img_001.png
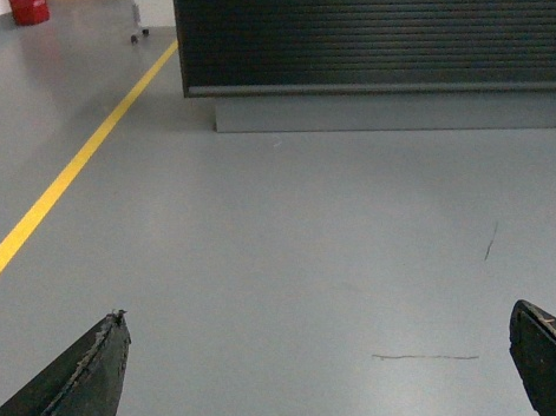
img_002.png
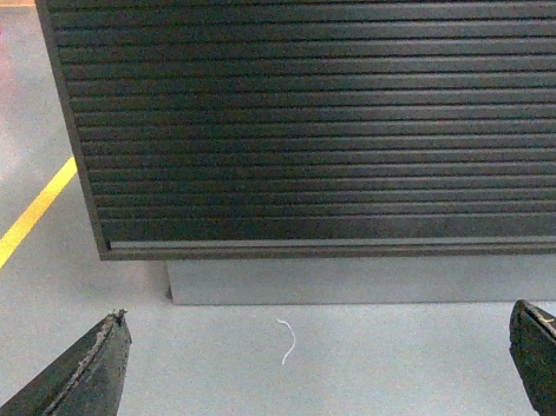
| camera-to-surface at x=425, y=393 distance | 0.75 meters |
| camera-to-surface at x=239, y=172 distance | 0.72 meters |
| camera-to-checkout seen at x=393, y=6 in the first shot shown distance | 1.49 meters |
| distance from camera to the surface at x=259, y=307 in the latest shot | 0.93 meters |
